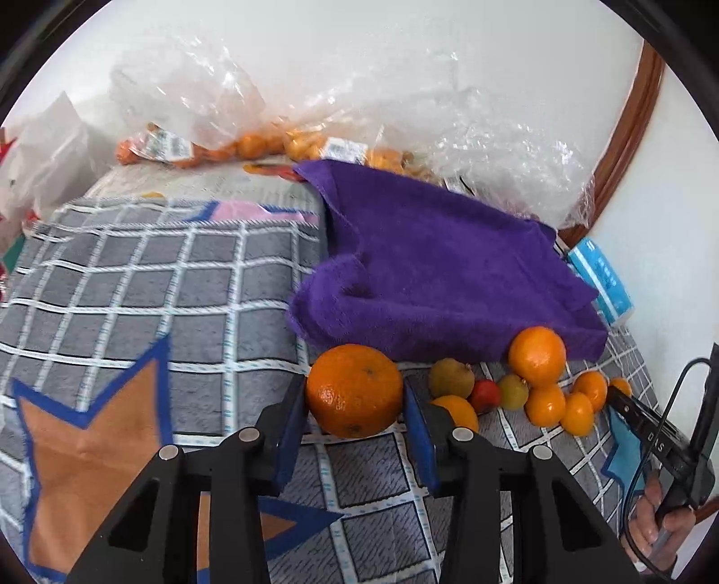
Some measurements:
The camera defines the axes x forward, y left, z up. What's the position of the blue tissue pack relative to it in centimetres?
(34.6, -40.8, 9.4)

